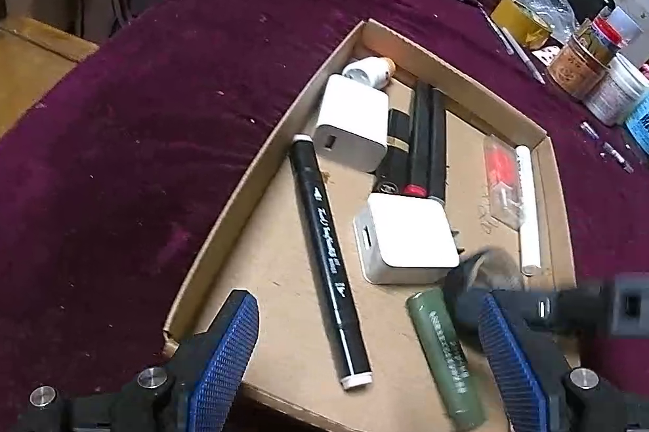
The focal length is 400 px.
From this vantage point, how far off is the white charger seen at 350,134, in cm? 23.6 centimeters.
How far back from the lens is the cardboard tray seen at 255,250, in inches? 7.6 inches.
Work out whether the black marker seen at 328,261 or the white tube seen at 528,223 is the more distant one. The white tube.
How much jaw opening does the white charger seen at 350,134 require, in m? 0.045 meters.
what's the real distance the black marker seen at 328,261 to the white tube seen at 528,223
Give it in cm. 17.7 centimeters.
